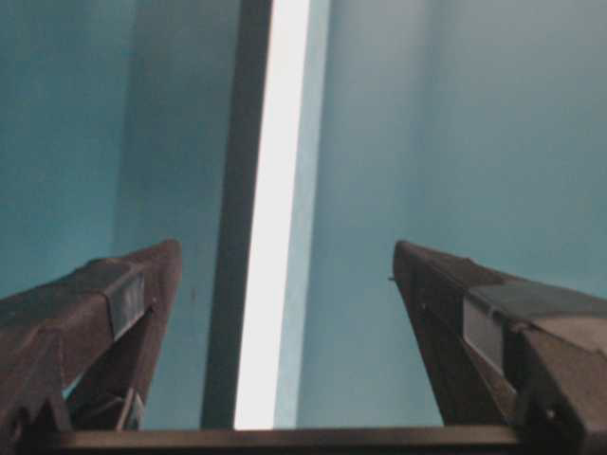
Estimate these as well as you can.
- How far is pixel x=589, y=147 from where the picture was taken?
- 284 millimetres
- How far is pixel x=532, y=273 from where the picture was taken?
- 276 millimetres
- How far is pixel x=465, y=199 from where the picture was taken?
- 277 millimetres
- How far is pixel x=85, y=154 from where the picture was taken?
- 277 millimetres
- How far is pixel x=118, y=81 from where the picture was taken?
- 280 millimetres
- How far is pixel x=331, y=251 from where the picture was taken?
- 272 millimetres
